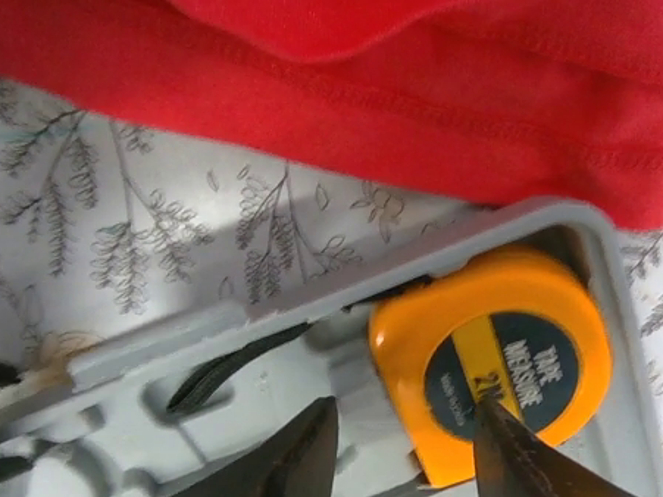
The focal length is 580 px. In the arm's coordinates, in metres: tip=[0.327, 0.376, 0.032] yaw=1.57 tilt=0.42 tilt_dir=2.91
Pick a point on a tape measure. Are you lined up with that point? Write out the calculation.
Tape measure: pixel (510, 330)
Spot straight below the gripper: (403, 404)
Offset right in the picture ≈ 0.027 m
Offset up in the picture ≈ 0.020 m
Picture right, in the arm's axes = (cos(yaw), sin(yaw)) = (cos(1.57), sin(1.57)) = (0.001, 1.000)
Picture up, in the arm's axes = (-sin(yaw), cos(yaw)) = (-1.000, 0.001)
Move = offset right · picture right + offset up · picture up = 0.027 · (0.001, 1.000) + 0.020 · (-1.000, 0.001) = (-0.020, 0.027) m
New position = tip + move = (0.327, 0.376) + (-0.020, 0.027) = (0.307, 0.403) m
Length of the move = √((-0.020)² + 0.027²) = 0.034 m
Lined up (within 0.02 m)? 0.034 ≥ 0.02, so no
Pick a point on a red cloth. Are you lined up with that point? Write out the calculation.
Red cloth: pixel (497, 90)
Spot straight below the gripper: (403, 404)
Offset right in the picture ≈ 0.023 m
Offset up in the picture ≈ 0.075 m
Picture right, in the arm's axes = (cos(yaw), sin(yaw)) = (cos(1.57), sin(1.57)) = (0.001, 1.000)
Picture up, in the arm's axes = (-sin(yaw), cos(yaw)) = (-1.000, 0.001)
Move = offset right · picture right + offset up · picture up = 0.023 · (0.001, 1.000) + 0.075 · (-1.000, 0.001) = (-0.075, 0.023) m
New position = tip + move = (0.327, 0.376) + (-0.075, 0.023) = (0.252, 0.399) m
Length of the move = √((-0.075)² + 0.023²) = 0.078 m
Lined up (within 0.02 m)? 0.078 ≥ 0.02, so no
